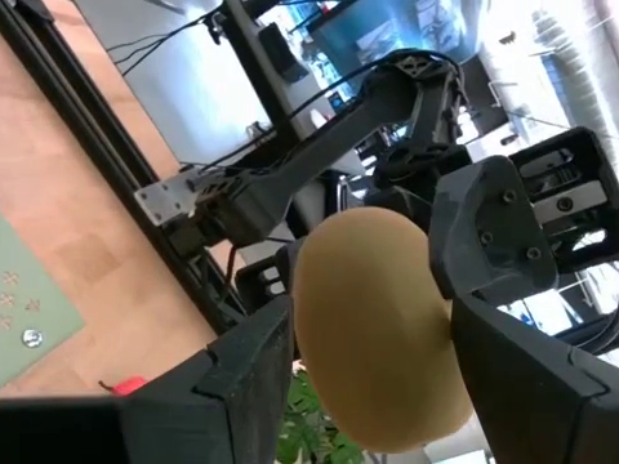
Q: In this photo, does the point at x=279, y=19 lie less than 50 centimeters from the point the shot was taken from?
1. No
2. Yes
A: 1
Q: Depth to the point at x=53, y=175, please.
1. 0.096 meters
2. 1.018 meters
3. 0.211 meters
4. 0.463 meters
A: 4
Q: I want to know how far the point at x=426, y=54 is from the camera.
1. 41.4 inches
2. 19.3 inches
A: 2
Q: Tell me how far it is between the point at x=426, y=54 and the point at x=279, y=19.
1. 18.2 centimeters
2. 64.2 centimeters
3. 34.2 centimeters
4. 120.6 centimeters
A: 2
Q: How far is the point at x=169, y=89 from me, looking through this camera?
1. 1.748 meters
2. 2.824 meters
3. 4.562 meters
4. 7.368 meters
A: 2
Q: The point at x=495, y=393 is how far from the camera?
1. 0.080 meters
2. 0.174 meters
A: 1
